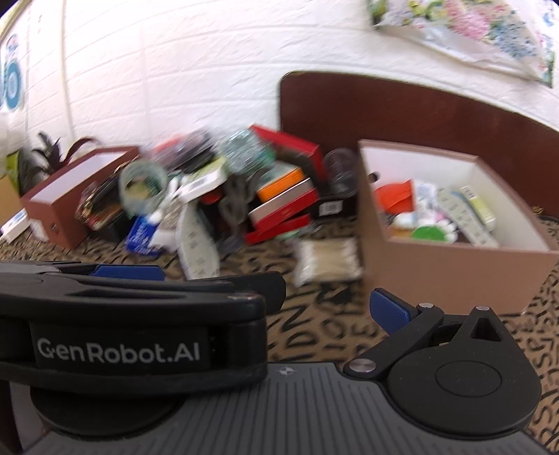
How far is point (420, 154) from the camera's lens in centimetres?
45.0

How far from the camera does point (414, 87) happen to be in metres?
0.40

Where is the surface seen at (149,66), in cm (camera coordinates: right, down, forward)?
(-31.7, -36.9, 45.7)

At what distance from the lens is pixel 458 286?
239 mm

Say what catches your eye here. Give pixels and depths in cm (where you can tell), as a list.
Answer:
- green cap [428,232]: 28.8 cm
- tape roll [141,186]: 42.8 cm
- brown headboard [419,112]: 41.9 cm
- brown box [450,270]: 22.6 cm
- dark plant [52,150]
- orange lid [394,194]: 41.1 cm

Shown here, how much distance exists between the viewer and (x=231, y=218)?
37.7 centimetres

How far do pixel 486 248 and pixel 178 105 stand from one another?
0.61m

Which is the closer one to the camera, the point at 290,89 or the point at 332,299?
the point at 332,299

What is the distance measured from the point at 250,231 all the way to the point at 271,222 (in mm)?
41

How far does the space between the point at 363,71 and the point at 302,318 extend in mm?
439

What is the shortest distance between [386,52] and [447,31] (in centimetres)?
13.8

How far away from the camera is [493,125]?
384mm

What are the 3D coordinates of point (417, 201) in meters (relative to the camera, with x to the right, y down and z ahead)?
(0.204, -0.039, 0.370)

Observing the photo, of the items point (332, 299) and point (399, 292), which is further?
point (332, 299)

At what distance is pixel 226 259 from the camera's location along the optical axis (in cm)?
37.9

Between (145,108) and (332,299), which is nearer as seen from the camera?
(332,299)

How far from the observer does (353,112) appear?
0.45 m

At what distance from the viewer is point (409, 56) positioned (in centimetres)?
38.1
